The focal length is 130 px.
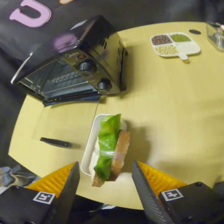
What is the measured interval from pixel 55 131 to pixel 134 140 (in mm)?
275

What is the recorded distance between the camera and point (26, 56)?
0.733 meters

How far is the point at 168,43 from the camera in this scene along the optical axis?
33.6 centimetres

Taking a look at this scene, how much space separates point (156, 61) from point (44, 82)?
0.411 m

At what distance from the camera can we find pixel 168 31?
0.377 m

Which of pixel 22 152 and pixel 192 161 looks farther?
pixel 22 152

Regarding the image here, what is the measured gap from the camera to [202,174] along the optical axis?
0.164 metres

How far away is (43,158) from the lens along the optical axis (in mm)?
359

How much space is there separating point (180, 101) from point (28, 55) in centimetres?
106.5

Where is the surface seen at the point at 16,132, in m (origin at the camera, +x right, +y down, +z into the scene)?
(-0.537, 0.130, 0.553)

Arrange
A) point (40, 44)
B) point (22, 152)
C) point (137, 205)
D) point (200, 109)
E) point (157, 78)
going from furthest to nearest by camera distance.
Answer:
point (40, 44)
point (22, 152)
point (157, 78)
point (200, 109)
point (137, 205)

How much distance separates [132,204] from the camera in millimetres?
188

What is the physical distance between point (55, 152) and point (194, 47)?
59.1 cm

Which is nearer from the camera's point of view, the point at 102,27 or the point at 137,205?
the point at 137,205

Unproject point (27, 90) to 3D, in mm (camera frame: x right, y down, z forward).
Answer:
(-300, -90, 370)

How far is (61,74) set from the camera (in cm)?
45.6

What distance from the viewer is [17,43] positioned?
0.589 metres
